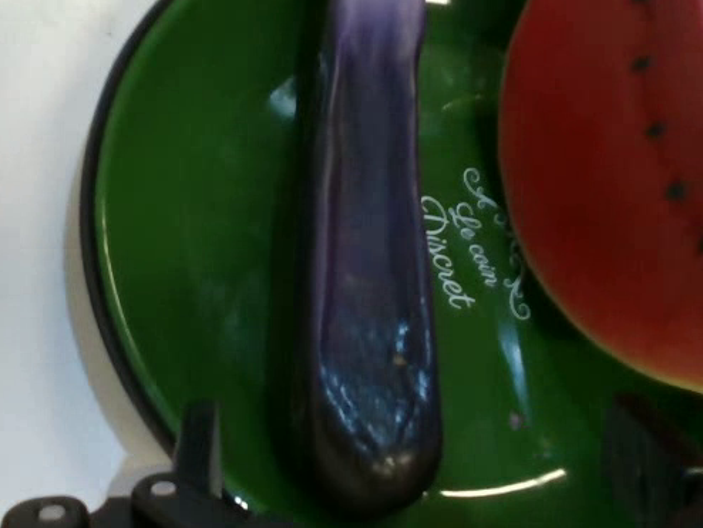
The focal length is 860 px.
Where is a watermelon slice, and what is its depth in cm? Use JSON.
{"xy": [612, 160], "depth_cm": 24.6}
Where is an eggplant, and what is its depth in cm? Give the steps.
Location: (369, 273)
Endpoints: (302, 224), (423, 224)
Span in pixels = 423 - 302 = 121 px
Real span ≈ 3.4 cm
Depth = focal length × real span / span in pixels = 860 × 3.4 / 121 = 24.2 cm
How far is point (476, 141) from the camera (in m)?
0.298
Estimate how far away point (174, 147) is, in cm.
26.7
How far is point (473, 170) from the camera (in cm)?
29.4
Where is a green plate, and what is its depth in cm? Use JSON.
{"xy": [191, 214], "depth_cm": 26.9}
